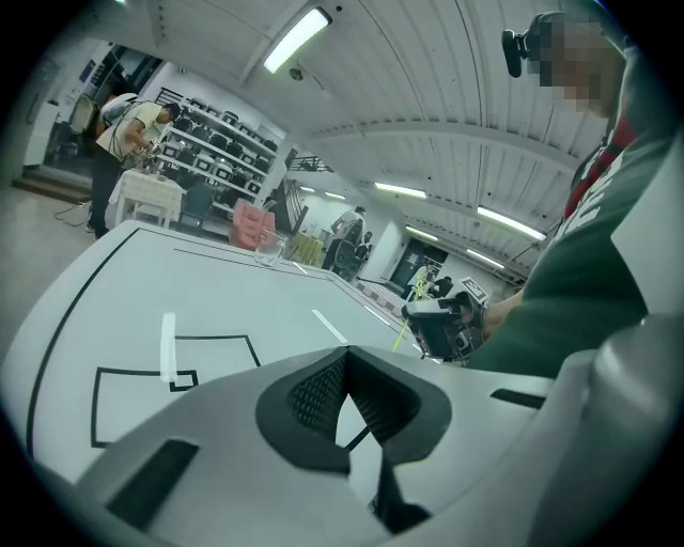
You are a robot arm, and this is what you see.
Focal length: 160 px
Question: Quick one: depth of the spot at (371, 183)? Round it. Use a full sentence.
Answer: The estimated depth of the spot at (371, 183) from the camera is 4.2 m.

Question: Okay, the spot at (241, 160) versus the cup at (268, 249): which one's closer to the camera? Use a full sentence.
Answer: Of the spot at (241, 160) and the cup at (268, 249), the one in front from the camera's view is the cup at (268, 249).

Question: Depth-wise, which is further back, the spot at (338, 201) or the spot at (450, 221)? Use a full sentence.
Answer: Between the spot at (450, 221) and the spot at (338, 201), the one that lies farther from the camera is the spot at (338, 201).

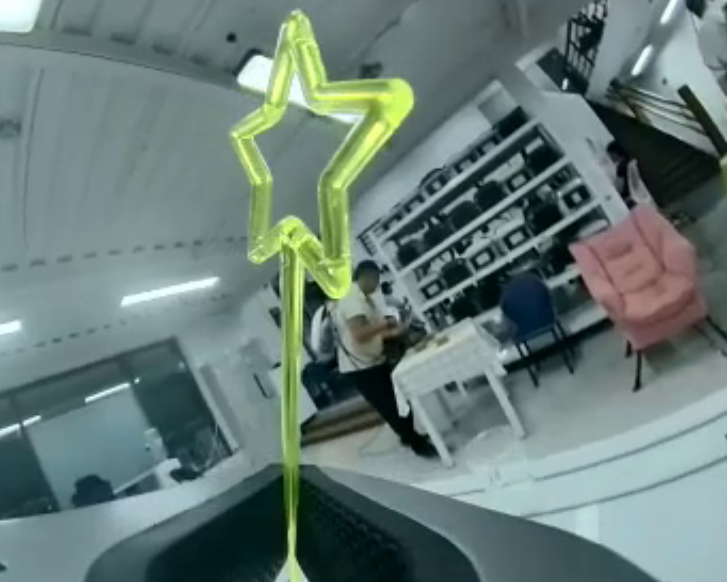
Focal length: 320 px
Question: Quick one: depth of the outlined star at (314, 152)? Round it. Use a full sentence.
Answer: The estimated depth of the outlined star at (314, 152) from the camera is 3.0 m.

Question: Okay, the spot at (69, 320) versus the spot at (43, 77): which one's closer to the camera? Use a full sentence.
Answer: Of the spot at (69, 320) and the spot at (43, 77), the one in front from the camera's view is the spot at (43, 77).

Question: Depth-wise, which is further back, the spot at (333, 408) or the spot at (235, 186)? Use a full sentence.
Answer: Between the spot at (235, 186) and the spot at (333, 408), the one that lies farther from the camera is the spot at (333, 408).

